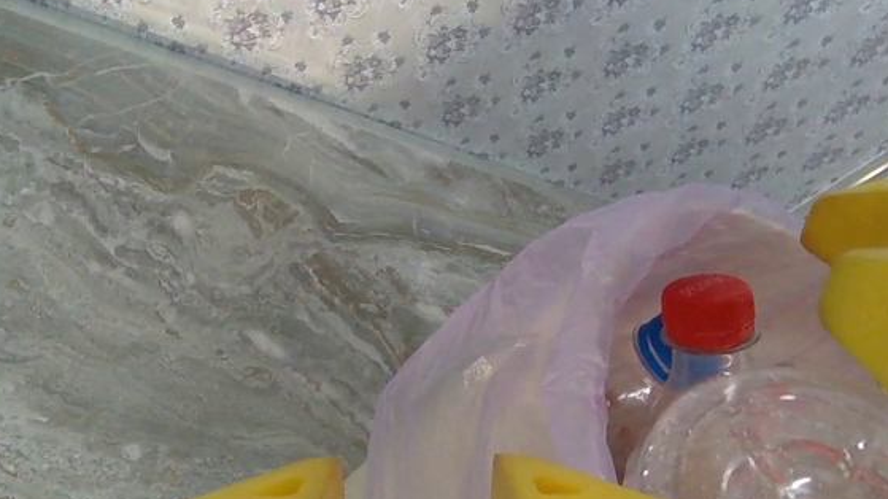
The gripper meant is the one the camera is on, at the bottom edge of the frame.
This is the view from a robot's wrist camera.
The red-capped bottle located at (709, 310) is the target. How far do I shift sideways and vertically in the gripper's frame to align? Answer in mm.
95 millimetres to the right and 31 millimetres down
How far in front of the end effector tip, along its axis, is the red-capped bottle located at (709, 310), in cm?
10.5 centimetres
